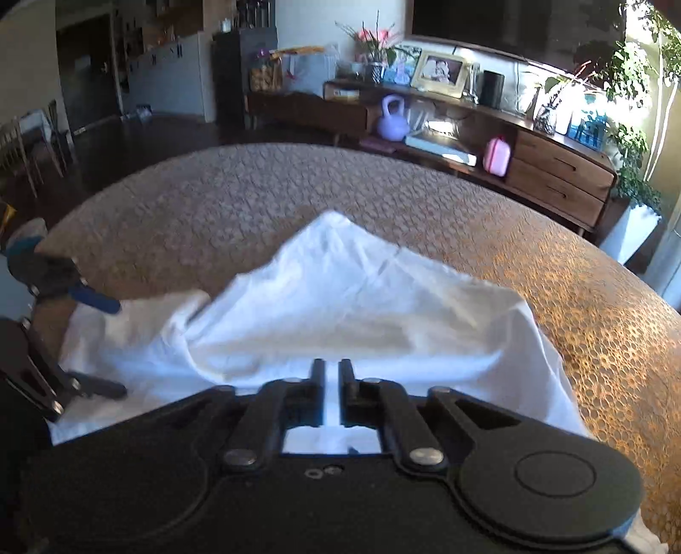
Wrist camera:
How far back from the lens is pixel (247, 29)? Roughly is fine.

1.7 m.

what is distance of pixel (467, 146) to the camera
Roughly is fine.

1.5 m.

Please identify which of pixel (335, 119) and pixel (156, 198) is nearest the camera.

Pixel (156, 198).

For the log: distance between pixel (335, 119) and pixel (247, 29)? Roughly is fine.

1.1 m.

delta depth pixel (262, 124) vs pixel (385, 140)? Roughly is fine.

0.6 m.

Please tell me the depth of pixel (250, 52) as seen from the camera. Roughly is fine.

1.8 m.

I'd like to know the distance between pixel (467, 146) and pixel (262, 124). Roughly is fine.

1.6 m.

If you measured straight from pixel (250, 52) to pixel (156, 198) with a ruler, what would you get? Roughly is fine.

2.2 m.

